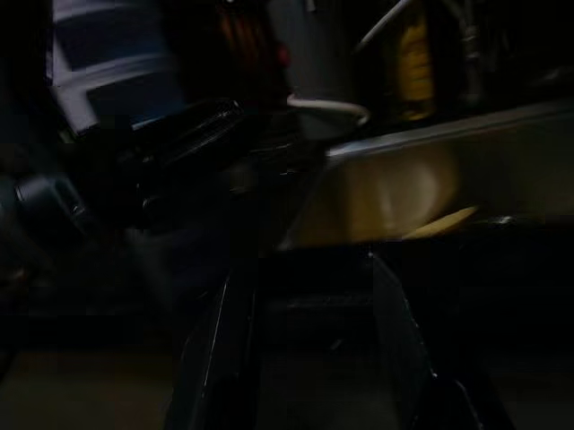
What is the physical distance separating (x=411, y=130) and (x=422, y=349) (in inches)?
22.93

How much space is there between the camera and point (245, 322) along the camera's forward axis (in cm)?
7.6

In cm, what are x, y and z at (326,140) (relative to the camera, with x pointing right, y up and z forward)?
(7.0, 12.4, 64.0)

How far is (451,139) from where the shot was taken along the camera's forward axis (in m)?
0.575

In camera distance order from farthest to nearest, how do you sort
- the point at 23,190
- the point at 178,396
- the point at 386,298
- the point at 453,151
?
the point at 453,151 → the point at 23,190 → the point at 386,298 → the point at 178,396

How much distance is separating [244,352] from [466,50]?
62.7 cm

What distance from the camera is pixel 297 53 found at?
57.6 cm

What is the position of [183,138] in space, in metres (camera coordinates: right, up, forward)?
(-0.055, 0.039, 0.195)

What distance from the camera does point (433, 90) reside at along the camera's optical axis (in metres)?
0.600

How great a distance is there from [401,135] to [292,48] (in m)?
0.226

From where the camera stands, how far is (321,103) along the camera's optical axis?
599 mm

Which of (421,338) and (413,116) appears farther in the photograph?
(413,116)

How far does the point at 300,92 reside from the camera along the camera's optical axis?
60.4 centimetres

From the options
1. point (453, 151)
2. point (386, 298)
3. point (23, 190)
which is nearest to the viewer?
point (386, 298)

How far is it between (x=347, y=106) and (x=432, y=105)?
14.1 centimetres

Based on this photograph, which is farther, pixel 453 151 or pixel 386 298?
pixel 453 151

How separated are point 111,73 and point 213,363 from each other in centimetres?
64.6

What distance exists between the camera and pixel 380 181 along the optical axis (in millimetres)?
583

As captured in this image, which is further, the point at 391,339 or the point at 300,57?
the point at 300,57

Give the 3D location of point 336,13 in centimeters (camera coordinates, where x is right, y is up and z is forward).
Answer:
(8.1, 31.5, 57.8)

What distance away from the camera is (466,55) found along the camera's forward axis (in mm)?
559

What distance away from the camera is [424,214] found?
1.779 ft

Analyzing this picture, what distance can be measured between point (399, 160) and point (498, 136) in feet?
0.493
